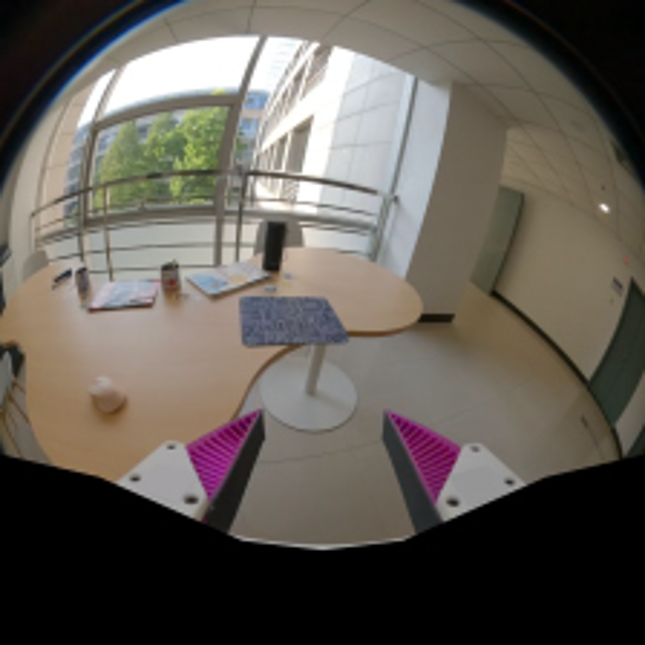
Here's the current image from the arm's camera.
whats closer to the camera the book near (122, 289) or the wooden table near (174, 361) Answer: wooden table
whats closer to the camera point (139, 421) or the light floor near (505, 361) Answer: point (139, 421)
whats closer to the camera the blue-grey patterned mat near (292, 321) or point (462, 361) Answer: blue-grey patterned mat near (292, 321)
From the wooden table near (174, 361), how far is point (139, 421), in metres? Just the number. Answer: 0.185
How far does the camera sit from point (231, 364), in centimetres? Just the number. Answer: 55.1
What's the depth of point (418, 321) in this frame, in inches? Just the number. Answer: 100.1
